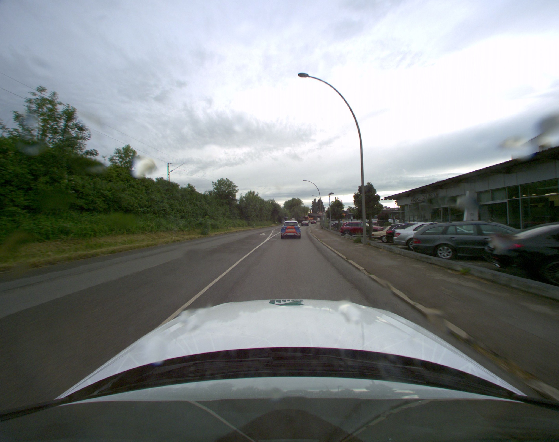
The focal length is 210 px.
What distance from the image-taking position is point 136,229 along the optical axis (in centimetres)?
1423

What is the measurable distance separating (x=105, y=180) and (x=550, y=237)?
70.1 feet

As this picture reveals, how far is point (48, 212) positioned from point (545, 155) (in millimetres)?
27198

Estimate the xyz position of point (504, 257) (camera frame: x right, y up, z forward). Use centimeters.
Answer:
(566, -95, 537)

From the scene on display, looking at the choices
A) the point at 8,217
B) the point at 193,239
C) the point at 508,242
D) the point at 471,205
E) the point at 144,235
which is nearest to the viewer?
the point at 508,242

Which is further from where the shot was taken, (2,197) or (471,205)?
(471,205)

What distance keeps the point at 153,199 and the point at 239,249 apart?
38.3 ft

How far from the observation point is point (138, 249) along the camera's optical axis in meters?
11.3

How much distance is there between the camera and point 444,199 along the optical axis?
23.6 metres

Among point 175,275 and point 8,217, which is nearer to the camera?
point 175,275

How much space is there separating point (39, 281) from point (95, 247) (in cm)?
605

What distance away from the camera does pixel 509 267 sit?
17.7 ft

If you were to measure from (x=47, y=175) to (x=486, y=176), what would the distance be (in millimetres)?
29915

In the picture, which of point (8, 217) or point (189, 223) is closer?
point (8, 217)

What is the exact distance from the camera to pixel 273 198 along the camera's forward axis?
76663mm

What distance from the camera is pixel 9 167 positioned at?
841cm

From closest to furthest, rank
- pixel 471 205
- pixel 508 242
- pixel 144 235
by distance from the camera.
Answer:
pixel 508 242, pixel 144 235, pixel 471 205

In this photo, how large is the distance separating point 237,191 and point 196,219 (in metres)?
14.8

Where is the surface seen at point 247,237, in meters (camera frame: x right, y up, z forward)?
(-3.07, -1.54, 18.09)

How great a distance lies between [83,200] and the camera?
11716mm

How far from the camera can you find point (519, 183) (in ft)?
49.5

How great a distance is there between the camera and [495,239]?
221 inches

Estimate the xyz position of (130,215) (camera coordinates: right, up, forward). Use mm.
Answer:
(-11527, 343, 15732)
